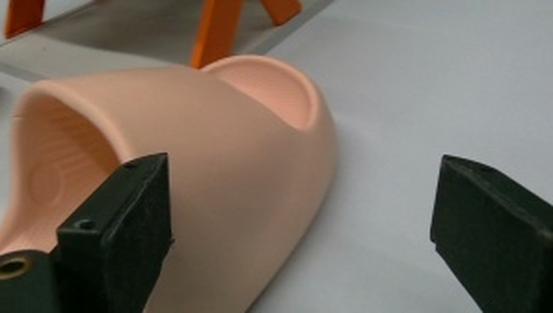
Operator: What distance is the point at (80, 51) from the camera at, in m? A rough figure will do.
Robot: Approximately 0.34 metres.
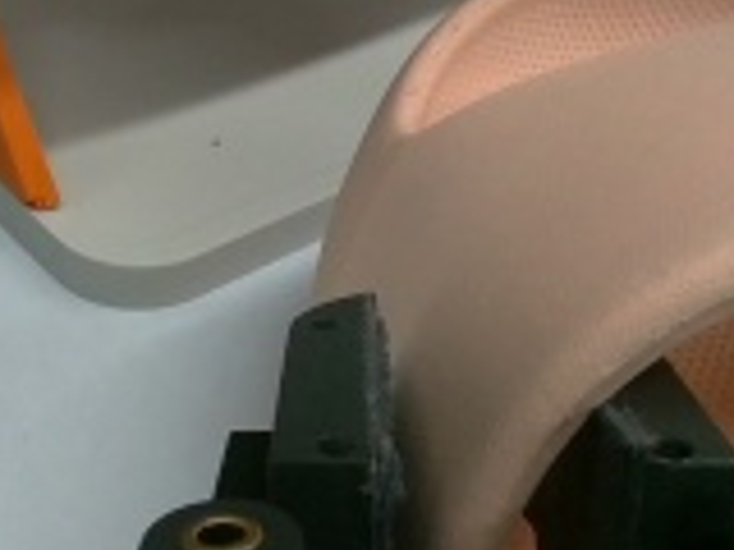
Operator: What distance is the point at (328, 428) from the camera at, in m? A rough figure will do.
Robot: Approximately 0.08 metres.
